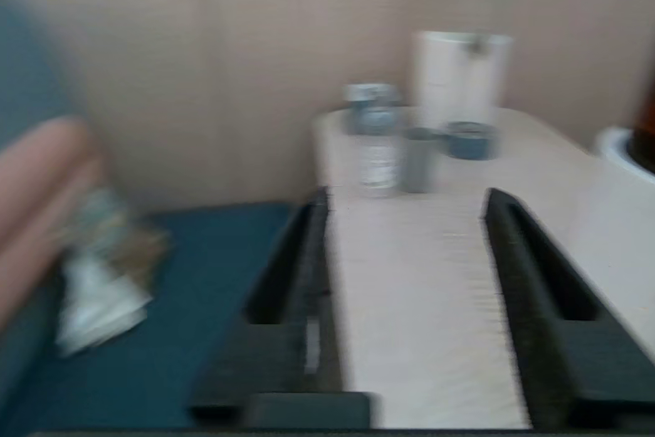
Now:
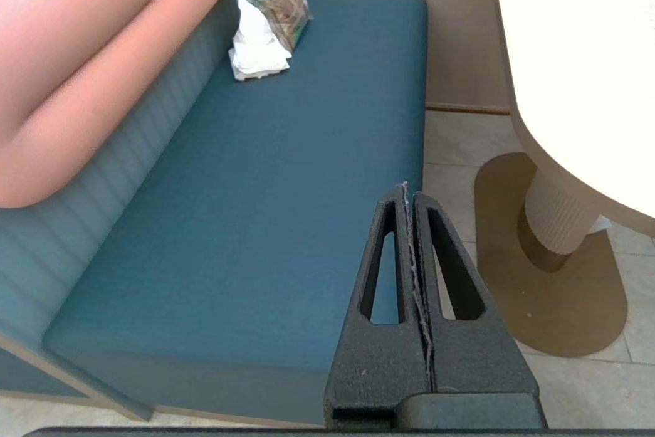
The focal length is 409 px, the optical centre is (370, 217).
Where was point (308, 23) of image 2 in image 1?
[171, 255]
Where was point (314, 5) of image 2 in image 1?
[179, 231]
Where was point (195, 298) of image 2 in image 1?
out of view
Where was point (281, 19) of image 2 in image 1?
[133, 265]
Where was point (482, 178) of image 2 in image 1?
hidden
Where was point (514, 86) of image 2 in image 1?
out of view
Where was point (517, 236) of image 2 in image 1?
out of view
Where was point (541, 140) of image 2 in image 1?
out of view
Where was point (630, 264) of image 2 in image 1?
out of view
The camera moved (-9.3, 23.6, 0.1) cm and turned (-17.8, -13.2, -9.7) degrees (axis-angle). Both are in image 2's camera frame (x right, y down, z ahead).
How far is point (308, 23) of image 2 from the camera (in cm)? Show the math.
Match in image 1: (171, 255)
Lens distortion: small
Corrected for the turn = (171, 255) rotated by (17.8, 13.2, 9.7) degrees = (281, 103)
Parallax in y = 103 - 23 = 80 px
Pixels from centre = 103 - 217 = -114 px
Depth = (focal length * move down - pixels from centre * move ahead) / parallax = (409 * 23.6 - (-114) * 0.1) / 80 = (9652.4 - (-11.4)) / 80 = 9663.8 / 80 = 120.8 cm
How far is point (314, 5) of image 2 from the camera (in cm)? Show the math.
Match in image 1: (179, 231)
Lens distortion: small
Corrected for the turn = (179, 231) rotated by (17.8, 13.2, 9.7) degrees = (289, 81)
Parallax in y = 81 - 5 = 76 px
Pixels from centre = 81 - 217 = -136 px
Depth = (focal length * move down - pixels from centre * move ahead) / parallax = (409 * 23.6 - (-136) * 0.1) / 76 = (9652.4 - (-13.6)) / 76 = 9666 / 76 = 127.2 cm
